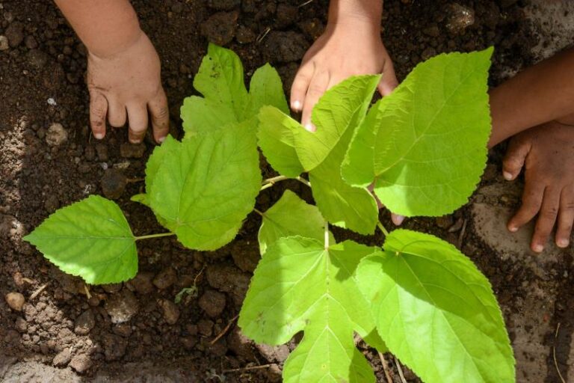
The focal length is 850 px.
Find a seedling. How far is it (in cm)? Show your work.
Location: (298, 236)
Opposite edges: (55, 213), (489, 284)
Span in the image = sqrt((489 - 55)**2 + (284 - 213)**2) = 440 px
True span ~ 32.9 cm
Distance from the camera = focal length * true span / span in the image = 850 * 32.9 / 440 = 63.6 cm
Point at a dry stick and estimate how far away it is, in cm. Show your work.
Location: (247, 368)
Opposite edges: (221, 372), (272, 365)
Span in the image = sqrt((272 - 221)**2 + (372 - 365)**2) = 51 px
True span ~ 4.5 cm
Distance from the camera = focal length * true span / span in the image = 850 * 4.5 / 51 = 75.0 cm
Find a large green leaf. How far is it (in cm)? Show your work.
Location: (427, 137)
Opposite edges: (386, 204), (489, 48)
Span in the image = sqrt((489 - 386)**2 + (204 - 48)**2) = 187 px
True span ~ 13.0 cm
Distance from the camera = focal length * true span / span in the image = 850 * 13.0 / 187 = 59.1 cm
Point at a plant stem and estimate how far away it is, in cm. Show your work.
Location: (154, 236)
Opposite edges: (134, 239), (175, 233)
Span in the image = sqrt((175 - 134)**2 + (239 - 233)**2) = 41 px
True span ~ 3.3 cm
Distance from the camera = focal length * true span / span in the image = 850 * 3.3 / 41 = 68.4 cm
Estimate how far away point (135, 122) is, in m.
0.739
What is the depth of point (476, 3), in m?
0.799
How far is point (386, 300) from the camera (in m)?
0.603
